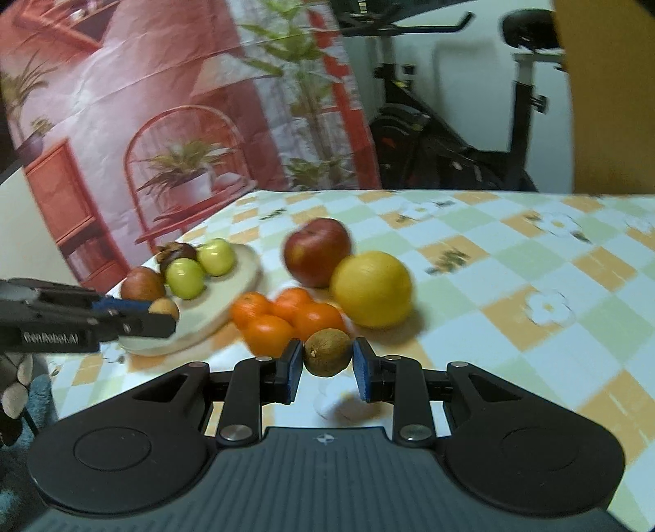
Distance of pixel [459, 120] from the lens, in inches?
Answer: 45.6 inches
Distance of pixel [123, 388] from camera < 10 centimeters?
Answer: nope
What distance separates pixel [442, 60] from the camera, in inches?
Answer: 40.8 inches
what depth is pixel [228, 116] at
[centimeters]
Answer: 89.3 centimeters
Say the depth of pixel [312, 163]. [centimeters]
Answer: 110.1 centimeters
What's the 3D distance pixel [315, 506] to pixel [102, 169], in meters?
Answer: 1.056 meters
